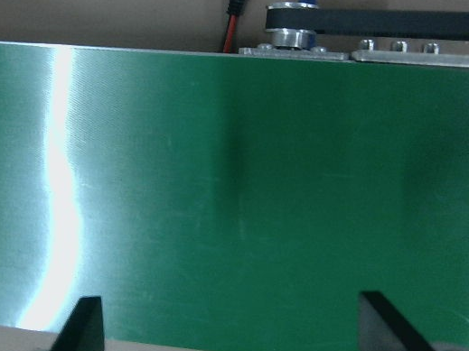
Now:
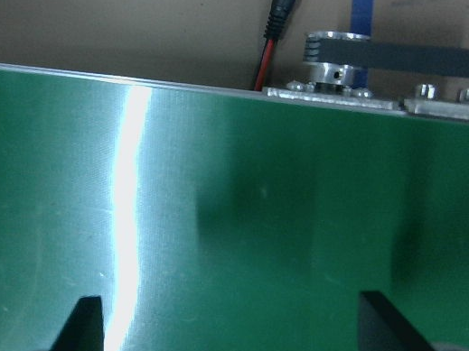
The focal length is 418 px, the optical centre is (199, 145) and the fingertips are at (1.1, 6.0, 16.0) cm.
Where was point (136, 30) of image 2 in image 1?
[107, 11]
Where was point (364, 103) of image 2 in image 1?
[322, 55]
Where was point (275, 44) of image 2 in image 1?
[237, 19]
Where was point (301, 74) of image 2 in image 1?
[264, 40]
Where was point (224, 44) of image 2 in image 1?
[192, 21]
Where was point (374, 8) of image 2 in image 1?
out of view
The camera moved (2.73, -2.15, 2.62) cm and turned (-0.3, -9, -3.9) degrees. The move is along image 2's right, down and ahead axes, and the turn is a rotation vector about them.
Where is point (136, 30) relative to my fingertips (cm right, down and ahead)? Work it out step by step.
Match in image 1: (107, 11)
Lens distortion: small
Without the rotation = (107, 11) rotated by (0.3, 9, 3.9) degrees = (183, 8)
Shift in x = 183 - 136 = 47 px
Pixels from centre = 183 - 199 = -16 px
Depth = (focal length × move right - pixels from centre × move ahead) / shift = (418 × 2.73 - (-16) × 2.62) / 47 = (1141.14 - (-41.92)) / 47 = 1183.06 / 47 = 25.2 cm
Right of the camera = (x - centre x) × depth / focal length = (136 - 199) × 25.2 / 418 = -3.8 cm
Down from the camera = (y - centre y) × depth / focal length = (30 - 145) × 25.2 / 418 = -6.9 cm
Offset = (right, down, depth) - fingertips = (-3.8, -6.9, 25.2) - (1.1, 6.0, 16.0) = (-4.9, -12.9, 9.2) cm
Is that point where the fingertips would close? no
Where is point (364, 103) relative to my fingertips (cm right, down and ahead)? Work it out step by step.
Match in image 1: (322, 55)
Lens distortion: small
Without the rotation = (322, 55) rotated by (0.3, 9, 3.9) degrees = (404, 58)
Shift in y = 58 - 103 = -45 px
Pixels from centre = 58 - 145 = -87 px
Depth = (focal length × move down - pixels from centre × move ahead) / shift = (418 × (-2.15) - (-87) × 2.62) / (-45) = (-898.7 - (-227.94)) / (-45) = -670.76 / (-45) = 14.9 cm
Right of the camera = (x - centre x) × depth / focal length = (364 - 199) × 14.9 / 418 = 5.9 cm
Down from the camera = (y - centre y) × depth / focal length = (103 - 145) × 14.9 / 418 = -1.5 cm
Offset = (right, down, depth) - fingertips = (5.9, -1.5, 14.9) - (1.1, 6.0, 16.0) = (4.8, -7.5, -1.1) cm
Is that point where the fingertips would close? no
